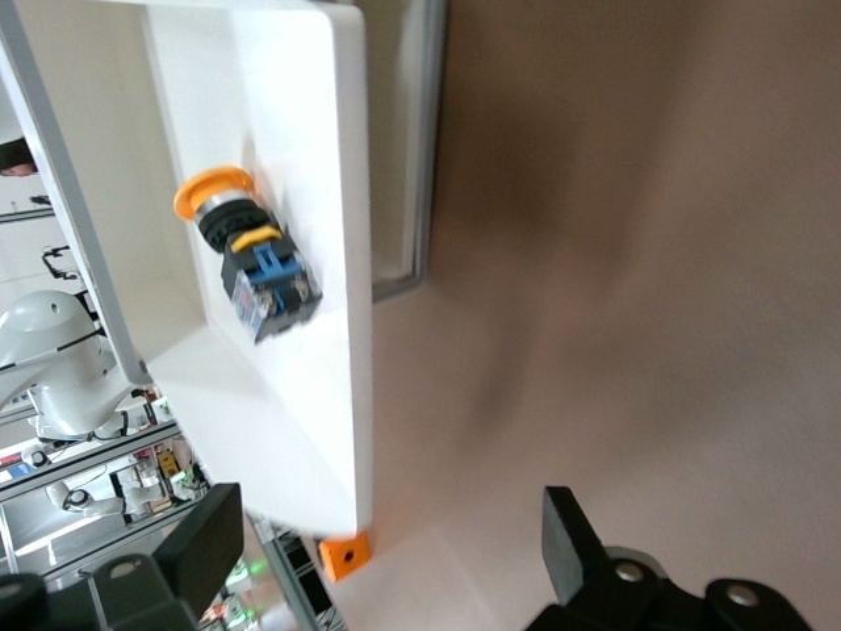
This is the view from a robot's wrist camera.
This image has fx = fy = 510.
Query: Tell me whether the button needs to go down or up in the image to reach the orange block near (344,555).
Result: Down
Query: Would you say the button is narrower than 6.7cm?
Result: Yes
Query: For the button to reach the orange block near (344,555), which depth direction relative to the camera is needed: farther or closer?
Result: Farther
